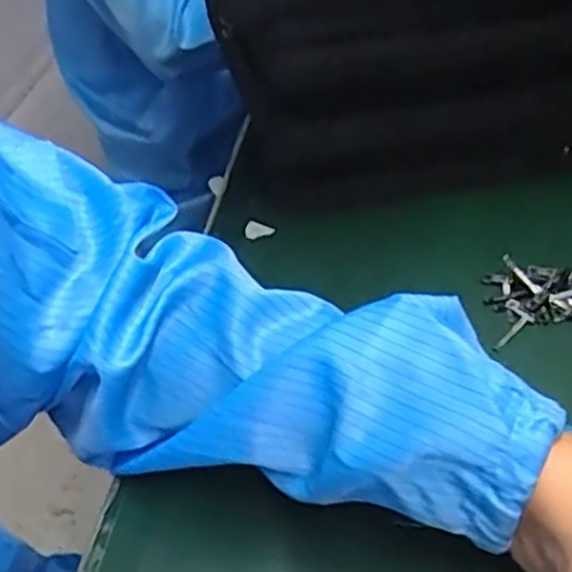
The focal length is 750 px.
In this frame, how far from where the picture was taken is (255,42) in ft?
1.293

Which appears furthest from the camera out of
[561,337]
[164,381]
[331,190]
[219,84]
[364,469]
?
[219,84]

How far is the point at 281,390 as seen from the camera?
293 mm

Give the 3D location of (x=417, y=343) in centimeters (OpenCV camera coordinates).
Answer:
(4.9, 2.1, 28.1)

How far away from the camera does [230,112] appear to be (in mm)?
872

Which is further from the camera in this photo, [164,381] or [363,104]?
[363,104]

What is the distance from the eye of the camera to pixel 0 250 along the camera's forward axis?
0.286 metres

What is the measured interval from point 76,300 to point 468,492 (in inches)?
6.97

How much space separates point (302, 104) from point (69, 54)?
58.1 centimetres

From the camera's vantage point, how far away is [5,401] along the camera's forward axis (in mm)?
325

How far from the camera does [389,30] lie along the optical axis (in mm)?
403

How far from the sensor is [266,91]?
1.420 feet

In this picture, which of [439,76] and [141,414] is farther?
[439,76]

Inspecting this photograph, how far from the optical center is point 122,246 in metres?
0.335

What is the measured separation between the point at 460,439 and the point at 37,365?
17.0 centimetres

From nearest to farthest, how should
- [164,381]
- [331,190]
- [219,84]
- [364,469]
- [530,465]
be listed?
[530,465]
[364,469]
[164,381]
[331,190]
[219,84]

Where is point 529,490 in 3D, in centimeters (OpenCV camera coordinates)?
(8.0, 6.7, 25.0)

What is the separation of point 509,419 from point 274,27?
0.769ft

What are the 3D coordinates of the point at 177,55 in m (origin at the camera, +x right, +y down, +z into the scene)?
(-0.100, -0.213, 0.680)

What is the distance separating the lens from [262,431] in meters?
0.299

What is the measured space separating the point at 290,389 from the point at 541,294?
0.199 meters

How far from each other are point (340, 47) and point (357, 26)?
15 mm

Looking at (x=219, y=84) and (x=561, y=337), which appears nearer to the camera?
(x=561, y=337)
